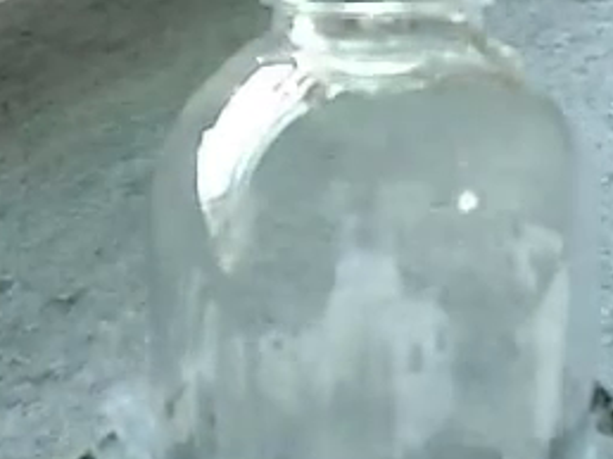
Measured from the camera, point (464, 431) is 4.0 in away.
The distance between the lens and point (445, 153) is 3.8 in.
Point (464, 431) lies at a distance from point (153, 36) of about 14.5 in.
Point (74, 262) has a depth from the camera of 13.3 in.
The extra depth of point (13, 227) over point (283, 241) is 10.3 in.
